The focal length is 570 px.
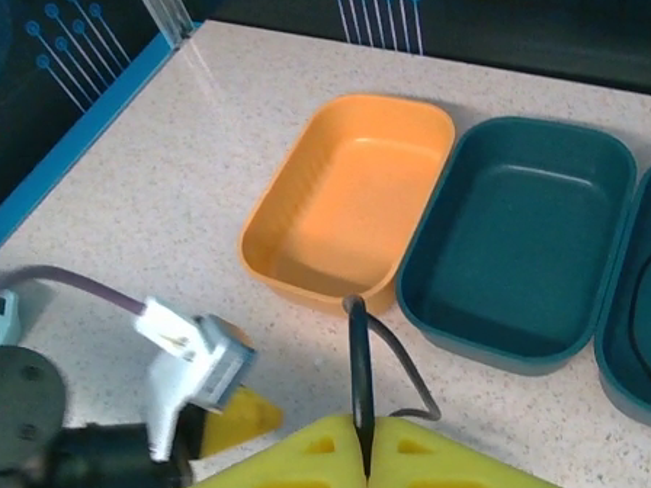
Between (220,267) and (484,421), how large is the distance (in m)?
0.317

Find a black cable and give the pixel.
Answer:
(359, 369)

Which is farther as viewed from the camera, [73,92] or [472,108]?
[73,92]

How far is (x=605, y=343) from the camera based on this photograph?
428mm

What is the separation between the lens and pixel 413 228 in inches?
22.88

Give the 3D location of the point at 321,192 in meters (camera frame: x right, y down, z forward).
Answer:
(-0.003, -0.058, 0.637)

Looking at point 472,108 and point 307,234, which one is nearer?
point 307,234

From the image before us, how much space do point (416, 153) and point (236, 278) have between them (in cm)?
24.1

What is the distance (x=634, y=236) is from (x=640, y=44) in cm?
23.0

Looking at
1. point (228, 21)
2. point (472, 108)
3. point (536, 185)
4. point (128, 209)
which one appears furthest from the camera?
point (228, 21)

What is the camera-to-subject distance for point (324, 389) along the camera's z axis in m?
0.518

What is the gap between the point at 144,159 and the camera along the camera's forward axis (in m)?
0.755

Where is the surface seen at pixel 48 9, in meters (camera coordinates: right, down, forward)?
(-0.366, -0.311, 0.767)

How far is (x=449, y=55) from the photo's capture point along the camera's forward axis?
2.342 ft

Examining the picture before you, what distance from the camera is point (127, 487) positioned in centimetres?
31.1

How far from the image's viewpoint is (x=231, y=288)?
0.606m

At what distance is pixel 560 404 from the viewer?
456 mm

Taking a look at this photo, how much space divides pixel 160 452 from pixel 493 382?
286mm
